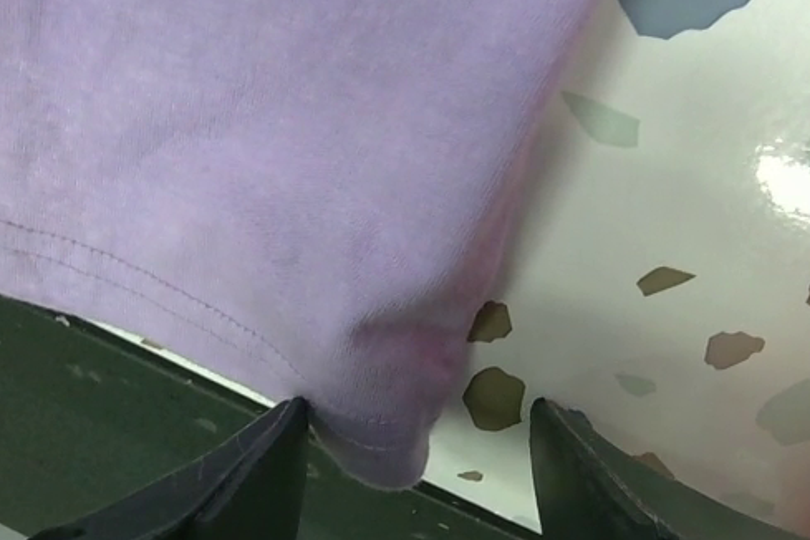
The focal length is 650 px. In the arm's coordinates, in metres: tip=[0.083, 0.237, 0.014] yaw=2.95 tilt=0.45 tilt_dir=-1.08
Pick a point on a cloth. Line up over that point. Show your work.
Cloth: at (236, 146)
Where the gripper would land: (417, 416)
Gap right in the picture: about -0.037 m
Gap up in the picture: about 0.059 m
Picture right, in the arm's axes = (cos(yaw), sin(yaw)) = (cos(2.95), sin(2.95)) = (-0.982, 0.190)
Picture up, in the arm's axes = (-sin(yaw), cos(yaw)) = (-0.190, -0.982)
Move = gap right * picture right + gap up * picture up = -0.037 * (-0.982, 0.190) + 0.059 * (-0.190, -0.982) = (0.025, -0.065) m
Goal = tip + move = (0.083, 0.237) + (0.025, -0.065) = (0.108, 0.172) m
Distance to move = sqrt(0.025^2 + (-0.065)^2) = 0.070 m
Already lined up (within 0.02 m)? 0.070 >= 0.02, so no
